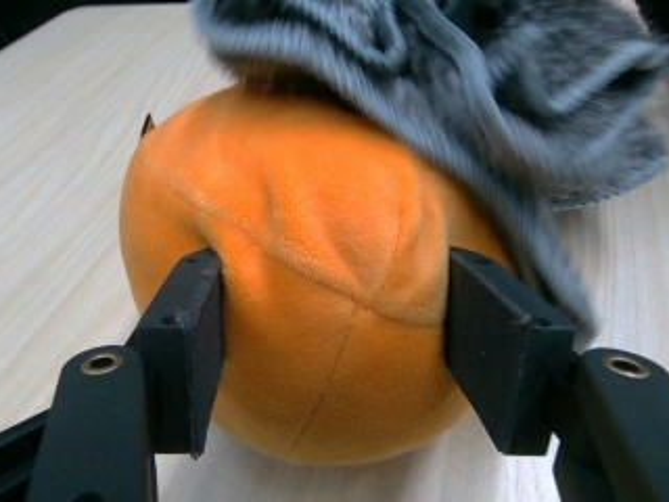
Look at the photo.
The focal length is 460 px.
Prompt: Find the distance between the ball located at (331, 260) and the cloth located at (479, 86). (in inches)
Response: 2.3 inches.

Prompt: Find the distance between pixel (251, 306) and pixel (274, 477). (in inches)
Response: 3.8 inches.

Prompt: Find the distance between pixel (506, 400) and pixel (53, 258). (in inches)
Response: 9.5 inches.

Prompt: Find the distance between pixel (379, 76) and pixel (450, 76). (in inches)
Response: 0.7 inches.

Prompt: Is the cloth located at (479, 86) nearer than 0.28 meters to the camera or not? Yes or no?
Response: Yes.

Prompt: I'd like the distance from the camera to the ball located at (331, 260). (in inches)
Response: 3.9 inches.

